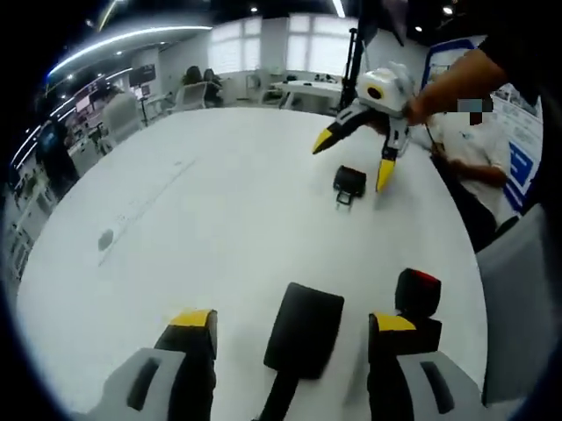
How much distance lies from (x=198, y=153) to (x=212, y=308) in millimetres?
343

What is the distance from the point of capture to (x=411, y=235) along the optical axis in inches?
9.39

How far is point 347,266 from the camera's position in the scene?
200 mm

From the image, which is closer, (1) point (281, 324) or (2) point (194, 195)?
(1) point (281, 324)

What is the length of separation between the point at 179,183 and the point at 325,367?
1.111 feet

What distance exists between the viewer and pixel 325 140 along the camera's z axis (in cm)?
28.5

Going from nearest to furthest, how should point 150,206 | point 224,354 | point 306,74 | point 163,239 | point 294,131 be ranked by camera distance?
point 224,354 → point 163,239 → point 150,206 → point 294,131 → point 306,74

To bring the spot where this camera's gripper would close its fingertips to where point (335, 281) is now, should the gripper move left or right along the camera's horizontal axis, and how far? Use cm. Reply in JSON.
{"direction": "right", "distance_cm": 4.7}

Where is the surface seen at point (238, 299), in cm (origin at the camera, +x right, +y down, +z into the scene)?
(-4.8, 7.1, 16.5)

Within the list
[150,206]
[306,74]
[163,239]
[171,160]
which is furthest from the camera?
[306,74]

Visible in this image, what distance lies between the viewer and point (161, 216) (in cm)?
22.9

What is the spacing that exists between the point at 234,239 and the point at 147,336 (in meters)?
0.15

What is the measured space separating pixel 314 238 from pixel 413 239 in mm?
154

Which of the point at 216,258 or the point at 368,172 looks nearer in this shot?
the point at 216,258

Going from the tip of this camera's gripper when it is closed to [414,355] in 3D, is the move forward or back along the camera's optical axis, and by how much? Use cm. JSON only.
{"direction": "back", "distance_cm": 6.3}

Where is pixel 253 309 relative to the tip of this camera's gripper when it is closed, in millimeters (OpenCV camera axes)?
(-36, 20, 45)

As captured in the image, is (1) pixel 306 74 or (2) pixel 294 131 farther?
(1) pixel 306 74

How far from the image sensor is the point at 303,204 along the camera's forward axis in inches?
10.37

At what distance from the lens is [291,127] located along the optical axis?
0.51m

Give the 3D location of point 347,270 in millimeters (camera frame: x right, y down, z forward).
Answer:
(65, 50, 196)

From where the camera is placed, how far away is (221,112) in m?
0.67

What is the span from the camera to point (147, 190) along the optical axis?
26.8 centimetres

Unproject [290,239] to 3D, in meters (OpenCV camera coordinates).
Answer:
(0.002, 0.016, 0.221)

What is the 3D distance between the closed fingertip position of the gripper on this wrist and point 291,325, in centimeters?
2.4

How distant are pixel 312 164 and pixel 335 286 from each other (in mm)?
246

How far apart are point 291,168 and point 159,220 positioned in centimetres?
23.9

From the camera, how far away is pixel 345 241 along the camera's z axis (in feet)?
0.73
